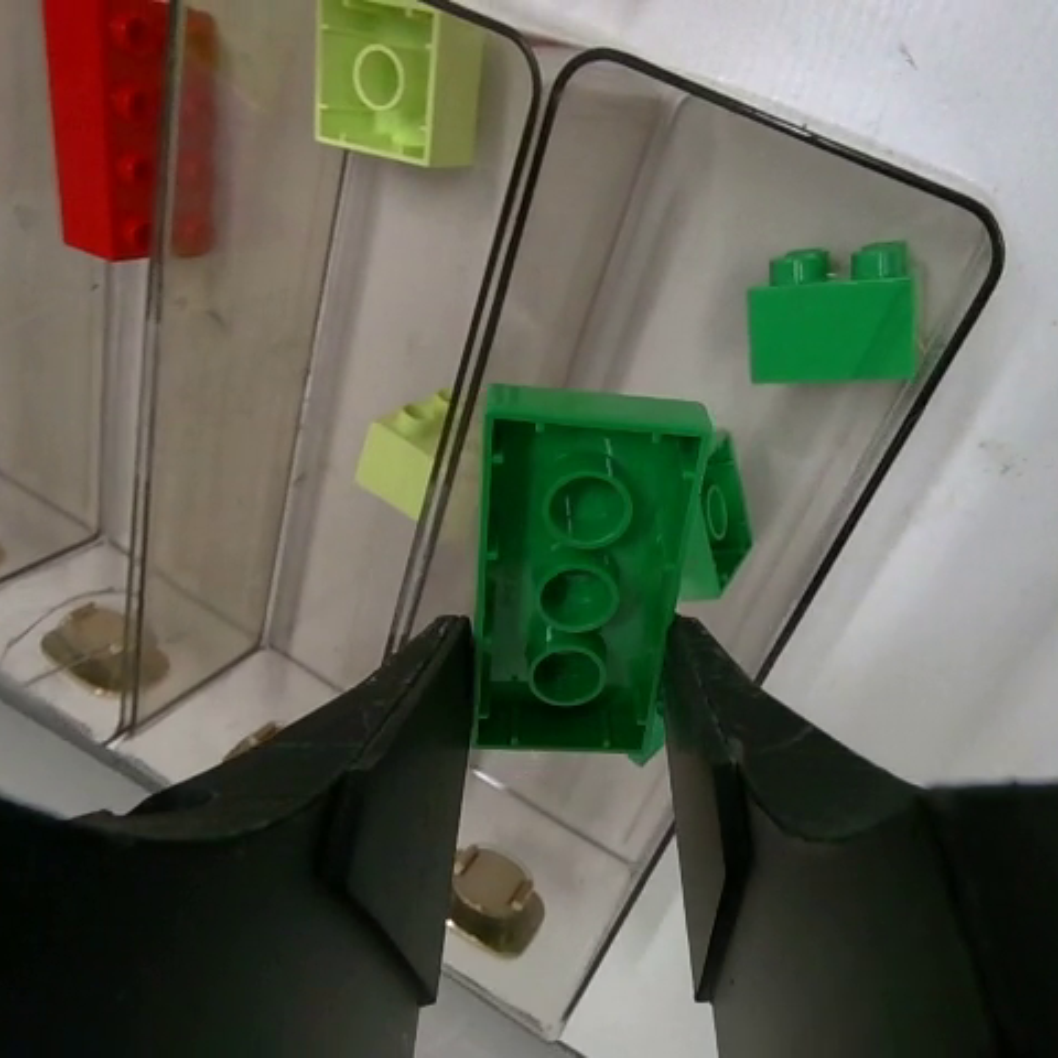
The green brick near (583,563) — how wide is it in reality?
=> Best guess: 3.0 centimetres.
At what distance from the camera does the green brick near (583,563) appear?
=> The depth is 12.5 centimetres.
